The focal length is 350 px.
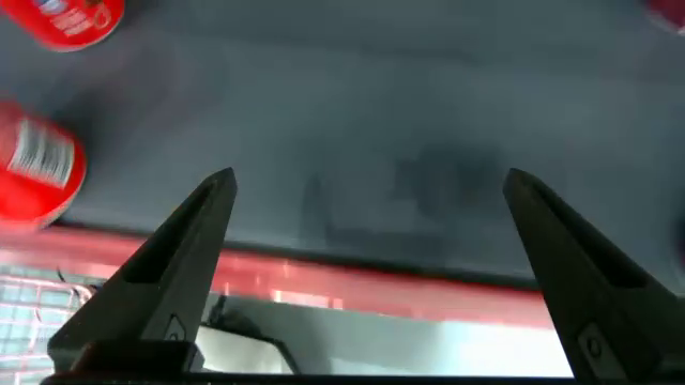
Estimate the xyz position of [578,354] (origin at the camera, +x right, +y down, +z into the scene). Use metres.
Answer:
(0.057, 0.039, 0.084)

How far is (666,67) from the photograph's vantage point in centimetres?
23.7

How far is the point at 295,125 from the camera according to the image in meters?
0.23

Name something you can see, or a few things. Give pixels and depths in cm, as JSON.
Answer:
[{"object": "red can", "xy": [31, 170], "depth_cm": 18.2}, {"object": "grey shelf", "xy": [407, 107], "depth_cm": 23.0}]

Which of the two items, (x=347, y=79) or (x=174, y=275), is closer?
(x=174, y=275)

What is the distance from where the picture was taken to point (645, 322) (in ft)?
0.22

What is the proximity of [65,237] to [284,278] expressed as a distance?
132 millimetres

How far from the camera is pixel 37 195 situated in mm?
191

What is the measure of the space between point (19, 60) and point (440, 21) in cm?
30.0

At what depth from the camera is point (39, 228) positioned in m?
0.21

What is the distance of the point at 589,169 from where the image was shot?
21.5cm

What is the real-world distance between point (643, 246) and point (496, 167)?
0.300ft

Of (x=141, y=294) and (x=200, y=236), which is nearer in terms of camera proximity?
(x=141, y=294)

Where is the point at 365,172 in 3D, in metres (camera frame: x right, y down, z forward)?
(0.015, -0.011, 0.216)

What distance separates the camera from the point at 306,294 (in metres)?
0.20

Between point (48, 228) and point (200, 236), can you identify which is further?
point (48, 228)

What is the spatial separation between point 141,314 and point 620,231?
9.50 inches

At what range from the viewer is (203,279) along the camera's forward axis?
9.8cm
